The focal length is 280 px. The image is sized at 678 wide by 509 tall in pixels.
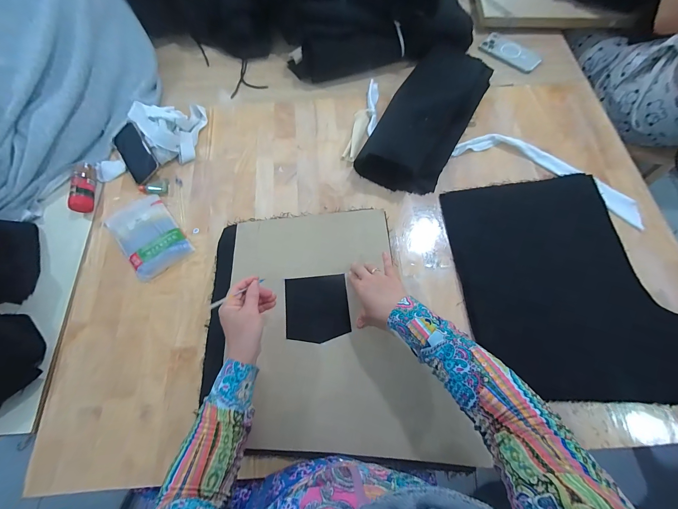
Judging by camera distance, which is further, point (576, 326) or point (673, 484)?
point (673, 484)

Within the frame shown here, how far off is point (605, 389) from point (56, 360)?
0.952m

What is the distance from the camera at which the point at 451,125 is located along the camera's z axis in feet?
2.068

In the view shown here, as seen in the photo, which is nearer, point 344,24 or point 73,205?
point 73,205

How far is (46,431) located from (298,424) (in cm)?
42.0

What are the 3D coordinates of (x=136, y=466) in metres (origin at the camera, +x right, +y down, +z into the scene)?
(-0.322, 0.337, 0.453)

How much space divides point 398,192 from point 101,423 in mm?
697

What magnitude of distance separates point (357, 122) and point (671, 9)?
0.719 metres

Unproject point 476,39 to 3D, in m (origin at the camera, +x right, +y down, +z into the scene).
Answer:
(0.389, -0.606, 0.805)

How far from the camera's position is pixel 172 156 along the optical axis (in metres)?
0.647

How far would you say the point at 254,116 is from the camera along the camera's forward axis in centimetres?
71.3

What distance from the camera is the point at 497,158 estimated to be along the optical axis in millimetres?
658

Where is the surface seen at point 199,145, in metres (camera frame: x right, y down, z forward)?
(-0.334, -0.259, 0.679)

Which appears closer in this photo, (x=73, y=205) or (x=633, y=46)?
(x=73, y=205)

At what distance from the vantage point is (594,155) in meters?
0.651

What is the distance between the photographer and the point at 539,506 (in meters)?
0.239

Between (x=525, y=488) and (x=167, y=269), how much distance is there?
0.628m

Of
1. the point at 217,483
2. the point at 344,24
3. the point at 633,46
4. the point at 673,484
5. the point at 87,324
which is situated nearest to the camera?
the point at 217,483

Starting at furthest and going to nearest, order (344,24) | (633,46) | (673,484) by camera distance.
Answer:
(673,484) > (633,46) > (344,24)

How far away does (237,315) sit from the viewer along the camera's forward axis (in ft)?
1.377

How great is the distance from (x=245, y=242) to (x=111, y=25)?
0.621 metres

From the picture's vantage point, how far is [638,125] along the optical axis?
778mm

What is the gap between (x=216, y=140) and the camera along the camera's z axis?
68.9cm
